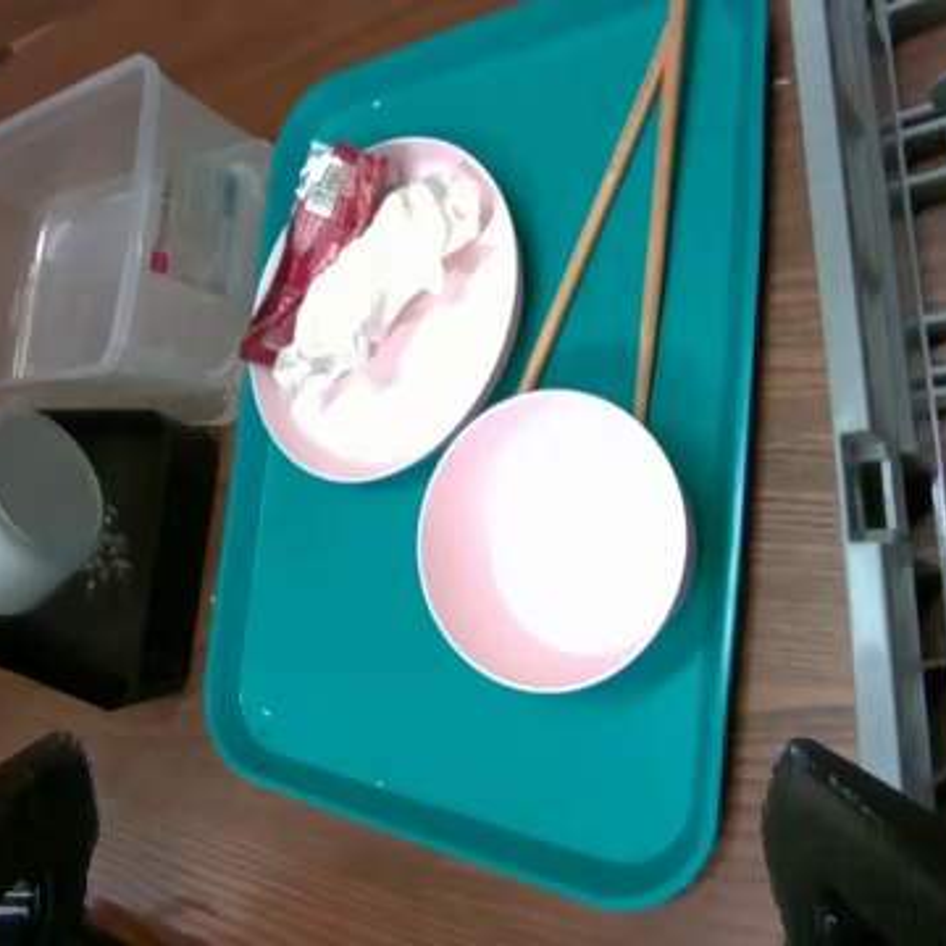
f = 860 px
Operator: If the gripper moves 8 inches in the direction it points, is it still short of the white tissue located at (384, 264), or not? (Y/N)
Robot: Y
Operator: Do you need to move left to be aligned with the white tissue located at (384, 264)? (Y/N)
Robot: Y
